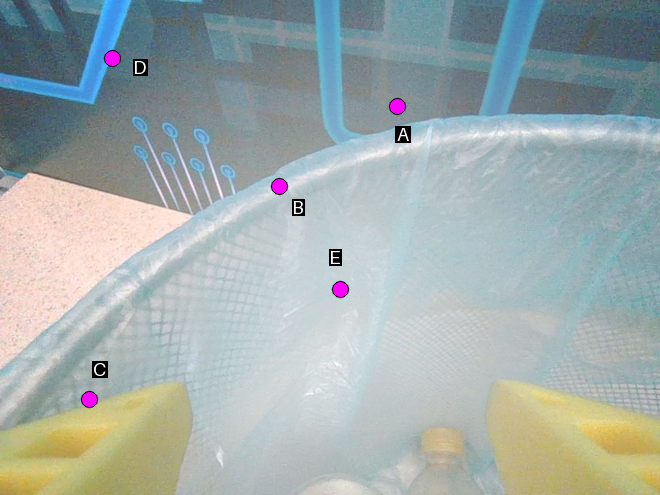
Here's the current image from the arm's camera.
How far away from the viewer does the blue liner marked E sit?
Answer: 5.3in
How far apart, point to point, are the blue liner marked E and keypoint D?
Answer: 13.5in
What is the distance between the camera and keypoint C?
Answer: 3.4in
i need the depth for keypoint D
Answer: 13.8in
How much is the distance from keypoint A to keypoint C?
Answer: 10.4in
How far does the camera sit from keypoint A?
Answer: 11.4in
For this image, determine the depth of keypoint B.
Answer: 4.1in
